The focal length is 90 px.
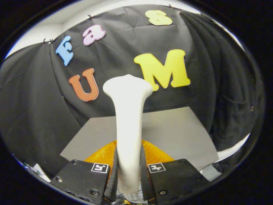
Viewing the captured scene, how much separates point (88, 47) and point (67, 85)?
1.410 feet

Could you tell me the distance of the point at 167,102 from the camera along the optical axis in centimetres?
67.5

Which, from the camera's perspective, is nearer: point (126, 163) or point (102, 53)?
point (126, 163)

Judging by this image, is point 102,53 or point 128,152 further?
point 102,53

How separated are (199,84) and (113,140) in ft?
2.351

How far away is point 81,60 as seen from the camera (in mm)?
561

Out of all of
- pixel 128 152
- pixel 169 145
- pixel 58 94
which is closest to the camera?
pixel 128 152

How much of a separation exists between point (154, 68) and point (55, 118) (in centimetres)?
91.2

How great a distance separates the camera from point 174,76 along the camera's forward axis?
0.579 m

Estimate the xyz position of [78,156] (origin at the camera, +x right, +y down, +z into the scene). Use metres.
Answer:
(-0.195, 0.212, 0.209)

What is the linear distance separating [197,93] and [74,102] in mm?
1062

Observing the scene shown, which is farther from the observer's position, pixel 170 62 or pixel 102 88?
pixel 102 88

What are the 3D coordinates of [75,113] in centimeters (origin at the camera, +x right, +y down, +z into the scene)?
(-60.1, 13.0, 76.0)

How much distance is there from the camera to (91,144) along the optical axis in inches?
10.77

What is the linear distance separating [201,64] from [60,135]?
4.346ft

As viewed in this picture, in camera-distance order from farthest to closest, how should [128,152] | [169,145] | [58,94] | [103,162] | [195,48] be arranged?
1. [58,94]
2. [195,48]
3. [169,145]
4. [128,152]
5. [103,162]

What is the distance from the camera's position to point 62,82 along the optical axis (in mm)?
608

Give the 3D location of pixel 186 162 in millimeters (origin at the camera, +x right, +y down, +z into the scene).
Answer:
(53, 69, 61)

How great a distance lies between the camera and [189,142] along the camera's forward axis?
0.211m

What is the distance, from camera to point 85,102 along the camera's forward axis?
72.8 centimetres

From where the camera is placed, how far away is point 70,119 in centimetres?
70.9

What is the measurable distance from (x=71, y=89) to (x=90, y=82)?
226mm

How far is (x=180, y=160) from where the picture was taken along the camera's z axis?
2.64 inches
